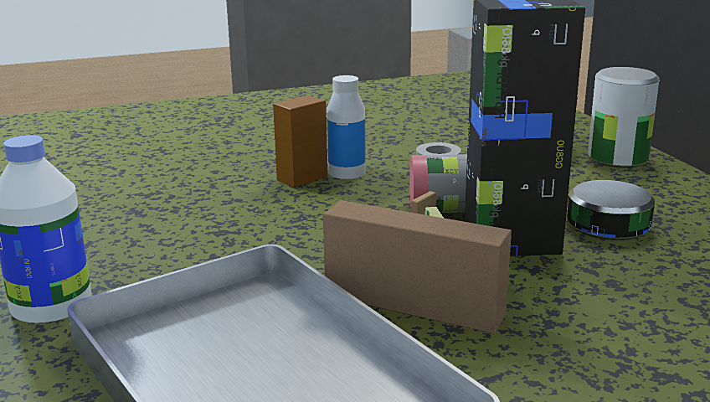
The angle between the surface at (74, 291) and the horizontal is 90 deg.
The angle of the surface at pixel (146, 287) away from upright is 0 deg.
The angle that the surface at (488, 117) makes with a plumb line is 0 deg.
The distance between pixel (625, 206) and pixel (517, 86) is 0.185 m.
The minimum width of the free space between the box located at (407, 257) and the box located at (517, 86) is 0.093 m.
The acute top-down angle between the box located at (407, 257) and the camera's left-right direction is 25 deg.
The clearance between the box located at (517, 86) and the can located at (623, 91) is 0.205 m.
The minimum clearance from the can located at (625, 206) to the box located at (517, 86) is 0.025 m.
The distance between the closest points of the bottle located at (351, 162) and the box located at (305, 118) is 0.005 m.
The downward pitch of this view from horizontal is 23 deg.
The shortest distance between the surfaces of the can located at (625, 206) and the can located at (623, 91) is 0.130 m.
